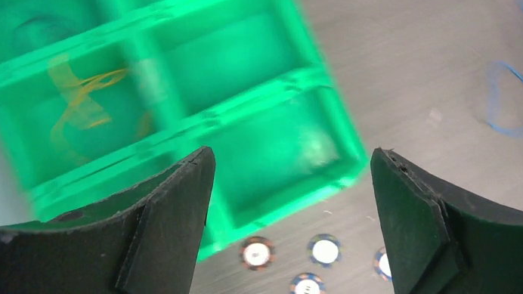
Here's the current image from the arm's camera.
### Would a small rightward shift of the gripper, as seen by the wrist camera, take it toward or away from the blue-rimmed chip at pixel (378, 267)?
toward

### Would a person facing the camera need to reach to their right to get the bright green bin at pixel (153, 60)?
yes

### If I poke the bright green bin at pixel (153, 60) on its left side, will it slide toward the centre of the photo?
yes

